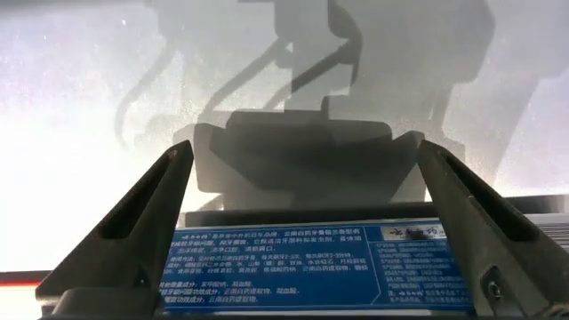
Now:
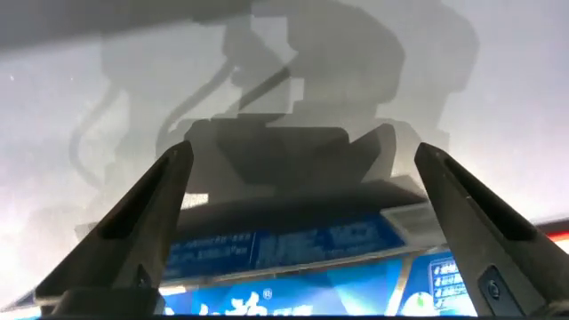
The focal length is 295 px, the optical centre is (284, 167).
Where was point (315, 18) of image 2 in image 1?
out of view
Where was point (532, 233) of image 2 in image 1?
on the gripper
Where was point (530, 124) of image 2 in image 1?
out of view
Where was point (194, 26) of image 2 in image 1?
out of view
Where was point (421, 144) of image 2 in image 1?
on the gripper
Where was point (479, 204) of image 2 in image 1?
on the gripper
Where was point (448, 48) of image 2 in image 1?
out of view
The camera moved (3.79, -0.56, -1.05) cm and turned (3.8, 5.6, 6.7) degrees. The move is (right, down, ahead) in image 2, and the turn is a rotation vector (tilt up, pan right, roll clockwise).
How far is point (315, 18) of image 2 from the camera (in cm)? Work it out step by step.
Match in image 1: out of view, so can't triangulate
Depth: about 14.5 cm
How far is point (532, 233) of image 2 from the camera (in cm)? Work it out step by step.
Match in image 1: it moves with the camera, so can't triangulate
Depth: about 7.9 cm
